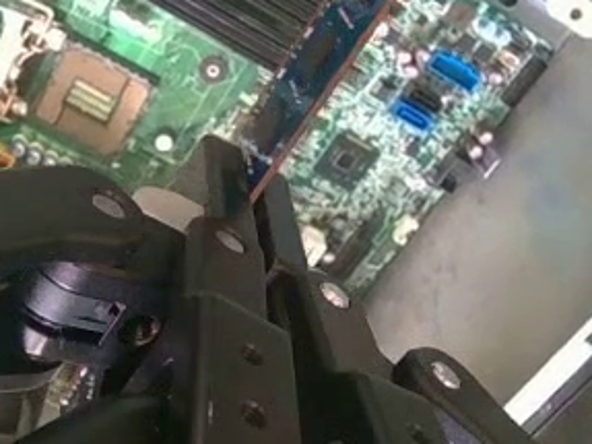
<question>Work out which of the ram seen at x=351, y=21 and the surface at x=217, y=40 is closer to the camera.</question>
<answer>the ram seen at x=351, y=21</answer>
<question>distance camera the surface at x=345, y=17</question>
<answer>approximately 5.6 inches</answer>
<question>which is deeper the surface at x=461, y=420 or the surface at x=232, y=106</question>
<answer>the surface at x=232, y=106</answer>
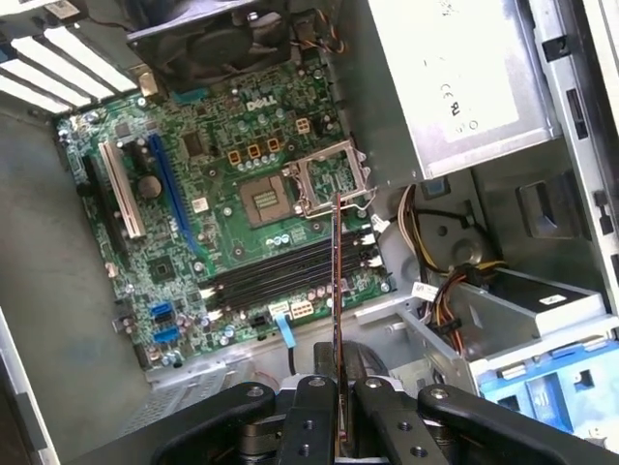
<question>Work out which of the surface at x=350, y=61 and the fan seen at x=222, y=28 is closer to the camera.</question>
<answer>the fan seen at x=222, y=28</answer>
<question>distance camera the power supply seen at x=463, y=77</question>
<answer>approximately 8.2 inches</answer>
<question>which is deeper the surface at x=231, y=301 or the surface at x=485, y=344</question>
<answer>the surface at x=231, y=301</answer>
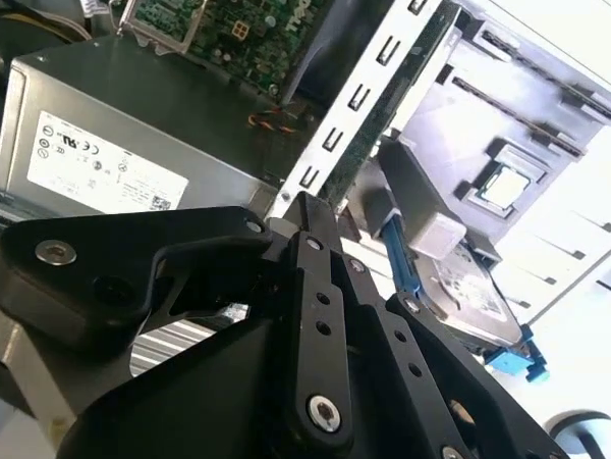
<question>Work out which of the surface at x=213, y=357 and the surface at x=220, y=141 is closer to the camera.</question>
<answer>the surface at x=213, y=357</answer>
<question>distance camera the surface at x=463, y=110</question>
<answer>approximately 13.5 inches</answer>
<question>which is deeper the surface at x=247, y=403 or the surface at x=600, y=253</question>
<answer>the surface at x=600, y=253</answer>
